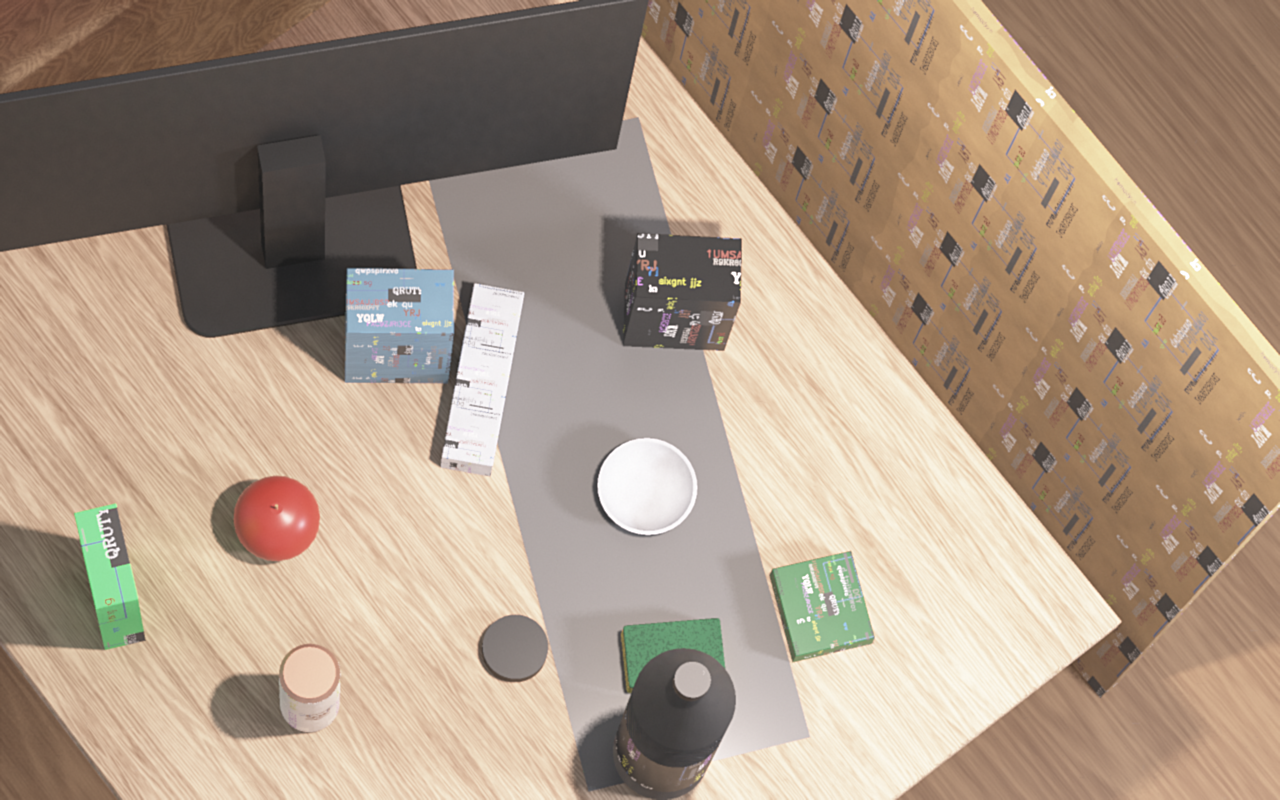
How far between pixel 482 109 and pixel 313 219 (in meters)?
0.21

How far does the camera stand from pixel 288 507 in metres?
3.59

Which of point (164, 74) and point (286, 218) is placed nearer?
point (164, 74)

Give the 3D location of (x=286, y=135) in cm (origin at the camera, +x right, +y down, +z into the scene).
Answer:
(-30.3, -22.7, 345.9)

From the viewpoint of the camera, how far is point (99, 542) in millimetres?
3474

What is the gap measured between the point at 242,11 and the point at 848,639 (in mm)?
948

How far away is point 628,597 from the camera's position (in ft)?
12.03

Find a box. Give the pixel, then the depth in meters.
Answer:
(482, 380), 3.672 meters

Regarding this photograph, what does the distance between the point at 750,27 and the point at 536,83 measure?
1.997 feet

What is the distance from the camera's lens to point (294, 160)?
3463mm

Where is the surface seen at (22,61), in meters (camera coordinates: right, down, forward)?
(-0.578, -0.317, 3.771)

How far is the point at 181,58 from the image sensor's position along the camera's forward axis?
406.4 centimetres

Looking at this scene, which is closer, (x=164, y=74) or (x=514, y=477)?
(x=164, y=74)

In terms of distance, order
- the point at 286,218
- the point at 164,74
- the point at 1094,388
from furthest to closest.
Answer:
the point at 1094,388 → the point at 286,218 → the point at 164,74

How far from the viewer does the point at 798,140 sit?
4.12 metres

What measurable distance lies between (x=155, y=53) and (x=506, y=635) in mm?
758

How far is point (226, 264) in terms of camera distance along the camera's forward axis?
12.187ft

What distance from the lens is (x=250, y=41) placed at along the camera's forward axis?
4.16 m
